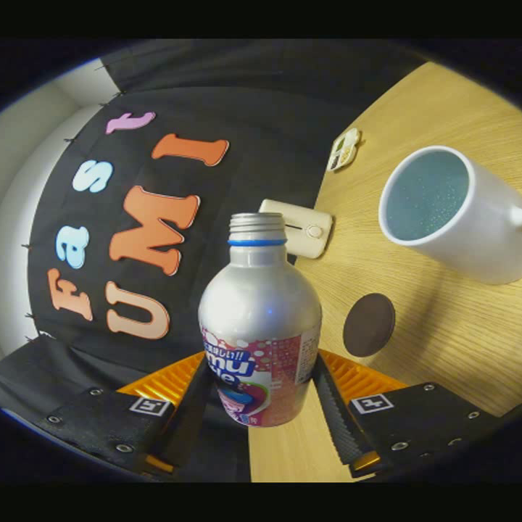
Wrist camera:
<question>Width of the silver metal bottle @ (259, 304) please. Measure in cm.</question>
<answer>Roughly 6.0 centimetres.</answer>
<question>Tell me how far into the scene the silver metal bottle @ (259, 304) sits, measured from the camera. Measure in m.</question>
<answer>That's 0.101 metres.</answer>
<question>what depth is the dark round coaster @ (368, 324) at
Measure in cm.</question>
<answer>Close to 27.6 centimetres.</answer>
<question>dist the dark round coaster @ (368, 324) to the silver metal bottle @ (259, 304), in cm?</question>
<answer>Around 23.6 centimetres.</answer>
